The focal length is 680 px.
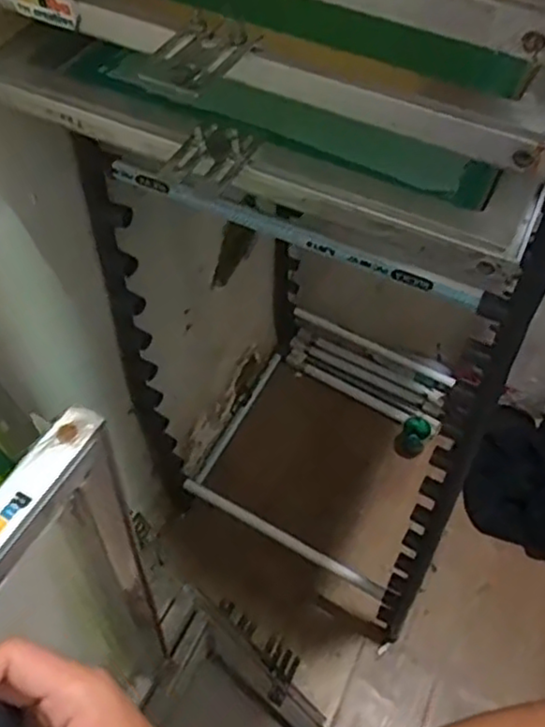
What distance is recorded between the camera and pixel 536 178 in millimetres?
405

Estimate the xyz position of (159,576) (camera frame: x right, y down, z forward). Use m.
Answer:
(-0.167, 0.315, 1.039)

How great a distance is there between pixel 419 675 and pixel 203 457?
0.638m

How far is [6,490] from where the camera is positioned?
16.37 inches

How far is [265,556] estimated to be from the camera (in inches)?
55.01

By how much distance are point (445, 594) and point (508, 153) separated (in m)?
1.250

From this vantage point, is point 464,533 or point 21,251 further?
point 464,533

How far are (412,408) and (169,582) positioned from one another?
0.821 meters

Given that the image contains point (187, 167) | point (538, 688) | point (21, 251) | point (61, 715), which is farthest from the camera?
point (538, 688)

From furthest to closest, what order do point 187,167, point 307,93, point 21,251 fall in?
point 21,251 → point 187,167 → point 307,93

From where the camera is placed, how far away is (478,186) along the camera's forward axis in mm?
496

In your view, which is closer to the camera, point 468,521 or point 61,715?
point 61,715

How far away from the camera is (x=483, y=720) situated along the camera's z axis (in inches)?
14.89

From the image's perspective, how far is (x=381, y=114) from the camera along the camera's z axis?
0.421 metres

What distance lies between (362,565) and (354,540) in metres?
0.064

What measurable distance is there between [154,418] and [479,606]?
32.15 inches

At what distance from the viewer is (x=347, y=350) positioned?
170.3 cm

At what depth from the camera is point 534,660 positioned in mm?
1429

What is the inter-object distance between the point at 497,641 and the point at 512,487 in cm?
31.6

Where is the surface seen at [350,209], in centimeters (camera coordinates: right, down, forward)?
(5.5, -10.9, 47.2)

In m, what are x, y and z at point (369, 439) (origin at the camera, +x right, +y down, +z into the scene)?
(0.236, 0.184, 1.658)

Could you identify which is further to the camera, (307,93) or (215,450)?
(215,450)

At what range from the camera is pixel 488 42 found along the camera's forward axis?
1.126 feet
